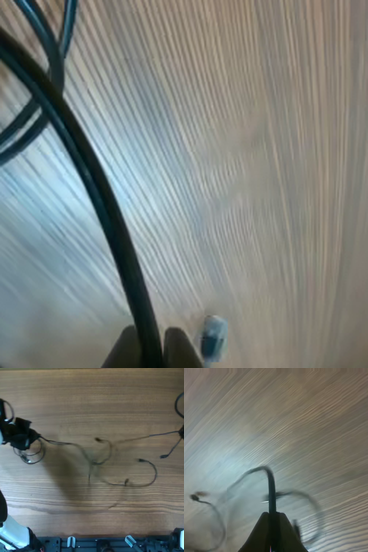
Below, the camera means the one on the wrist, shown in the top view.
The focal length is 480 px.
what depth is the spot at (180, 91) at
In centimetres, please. It's 18 centimetres away.
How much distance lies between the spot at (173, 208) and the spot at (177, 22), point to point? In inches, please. 4 inches or so.
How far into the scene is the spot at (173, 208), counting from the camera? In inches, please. That's 9 inches.
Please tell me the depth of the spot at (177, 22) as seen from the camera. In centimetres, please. The spot at (177, 22) sits about 16 centimetres away.
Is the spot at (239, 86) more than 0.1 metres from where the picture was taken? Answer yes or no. yes
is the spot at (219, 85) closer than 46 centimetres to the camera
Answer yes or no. yes
